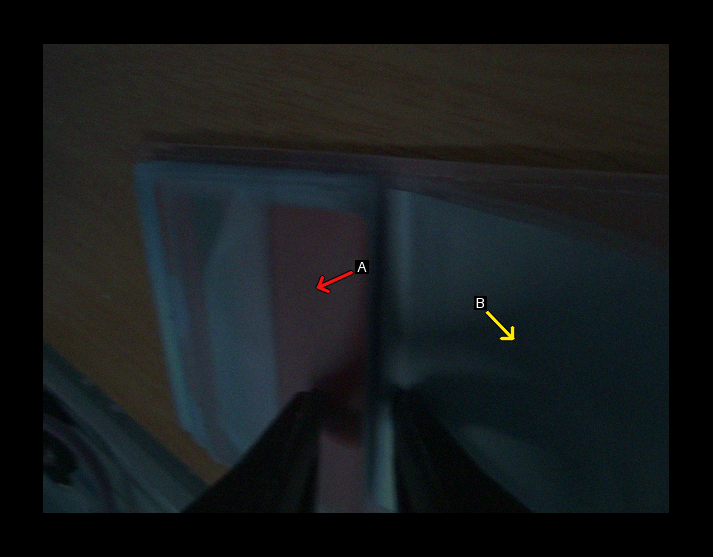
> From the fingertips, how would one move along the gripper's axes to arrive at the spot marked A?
Left 0.9 cm, up 3.1 cm and forward 0.7 cm
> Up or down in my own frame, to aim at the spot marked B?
Up
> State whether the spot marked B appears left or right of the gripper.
Right
